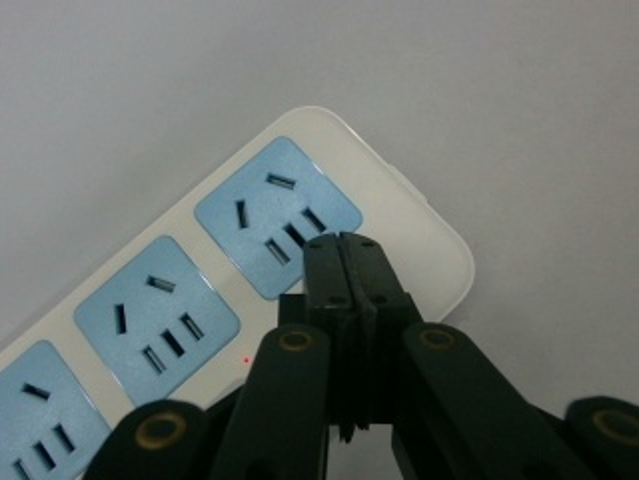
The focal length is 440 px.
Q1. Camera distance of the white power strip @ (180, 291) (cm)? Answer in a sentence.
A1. From the lens, the white power strip @ (180, 291) is about 11.4 cm away.

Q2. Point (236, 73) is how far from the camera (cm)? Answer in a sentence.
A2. In this image, the depth of point (236, 73) is roughly 16.4 cm.

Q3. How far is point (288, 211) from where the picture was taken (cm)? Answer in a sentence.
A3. Point (288, 211) has a depth from the camera of 11.9 cm.

